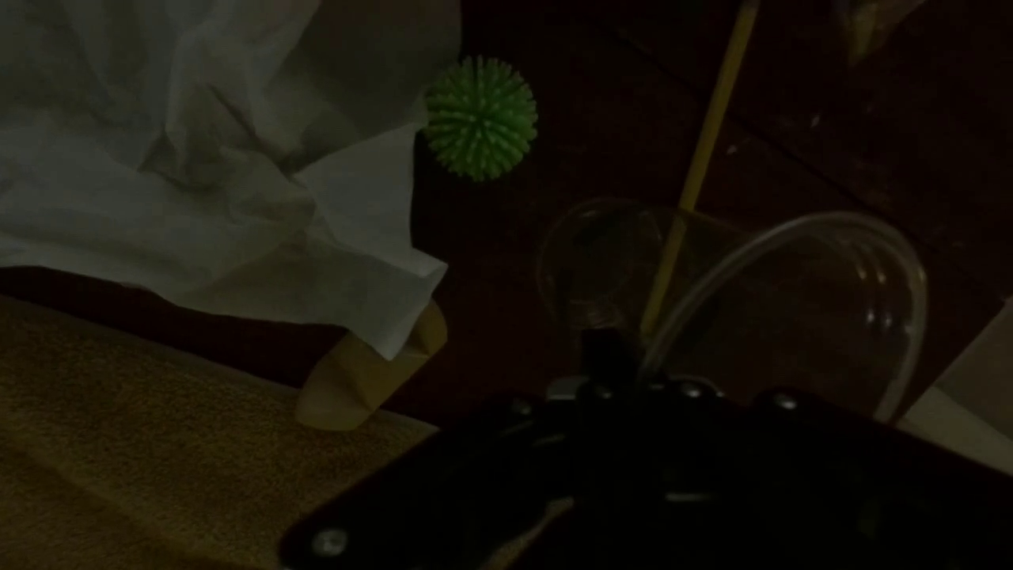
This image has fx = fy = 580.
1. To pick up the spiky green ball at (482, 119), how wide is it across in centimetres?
3.8 cm
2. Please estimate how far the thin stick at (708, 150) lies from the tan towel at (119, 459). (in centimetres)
26.7 cm
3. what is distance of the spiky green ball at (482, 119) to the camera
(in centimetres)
18.4 cm
